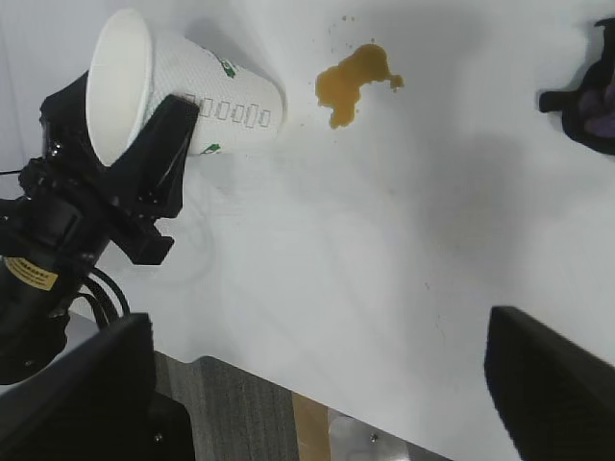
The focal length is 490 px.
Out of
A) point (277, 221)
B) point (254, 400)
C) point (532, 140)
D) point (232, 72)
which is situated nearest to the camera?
point (532, 140)

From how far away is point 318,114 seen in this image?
0.367m

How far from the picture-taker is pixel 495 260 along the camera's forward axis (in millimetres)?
299

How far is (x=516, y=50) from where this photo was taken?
27.2cm

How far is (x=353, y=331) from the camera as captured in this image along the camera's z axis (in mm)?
379

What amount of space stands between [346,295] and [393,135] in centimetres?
12.7

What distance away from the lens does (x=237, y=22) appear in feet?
1.331

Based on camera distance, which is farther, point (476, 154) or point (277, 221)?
point (277, 221)

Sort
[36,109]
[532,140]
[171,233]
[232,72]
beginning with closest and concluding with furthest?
[532,140]
[232,72]
[171,233]
[36,109]

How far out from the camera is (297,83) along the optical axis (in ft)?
1.231

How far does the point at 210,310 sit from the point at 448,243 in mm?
272

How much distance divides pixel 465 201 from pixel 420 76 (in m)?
0.083

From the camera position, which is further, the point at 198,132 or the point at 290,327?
the point at 290,327

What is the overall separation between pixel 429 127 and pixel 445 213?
5.6cm

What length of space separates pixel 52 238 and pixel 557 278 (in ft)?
0.964

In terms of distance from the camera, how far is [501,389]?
0.104 meters

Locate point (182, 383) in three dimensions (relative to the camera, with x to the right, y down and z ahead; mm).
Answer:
(-500, 639, 1927)

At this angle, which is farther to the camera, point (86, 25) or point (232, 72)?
point (86, 25)

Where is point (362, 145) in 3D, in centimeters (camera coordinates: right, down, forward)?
(3.7, -5.2, 34.6)

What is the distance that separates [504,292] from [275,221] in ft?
0.633

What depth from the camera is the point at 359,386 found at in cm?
38.4

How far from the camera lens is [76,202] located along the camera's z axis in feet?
0.971

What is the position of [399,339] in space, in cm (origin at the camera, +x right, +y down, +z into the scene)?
(6.3, 8.6, 35.3)
